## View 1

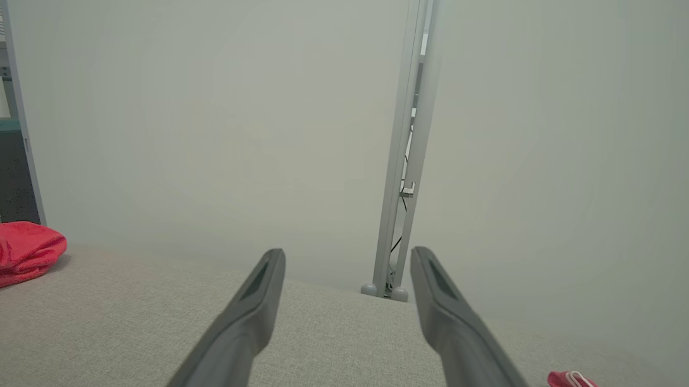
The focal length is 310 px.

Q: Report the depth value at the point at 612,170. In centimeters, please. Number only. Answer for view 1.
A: 60
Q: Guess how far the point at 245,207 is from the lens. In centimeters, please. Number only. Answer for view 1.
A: 76
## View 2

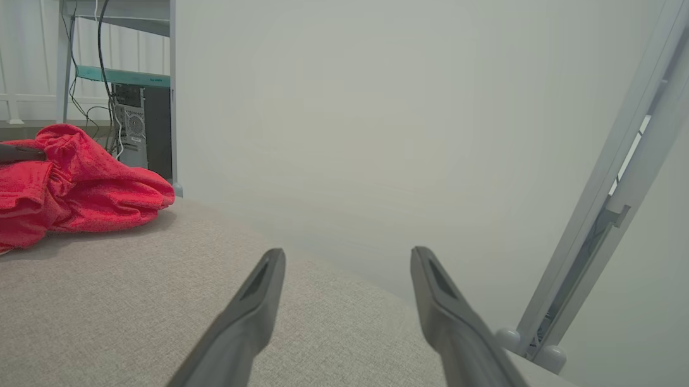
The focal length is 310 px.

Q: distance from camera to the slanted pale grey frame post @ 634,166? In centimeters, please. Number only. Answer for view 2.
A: 43
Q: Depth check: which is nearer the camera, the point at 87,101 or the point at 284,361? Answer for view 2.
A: point at 284,361
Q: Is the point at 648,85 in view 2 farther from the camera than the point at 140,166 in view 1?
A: no
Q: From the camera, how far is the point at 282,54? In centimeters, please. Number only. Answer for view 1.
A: 68
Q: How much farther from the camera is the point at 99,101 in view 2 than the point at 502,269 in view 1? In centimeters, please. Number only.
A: 133
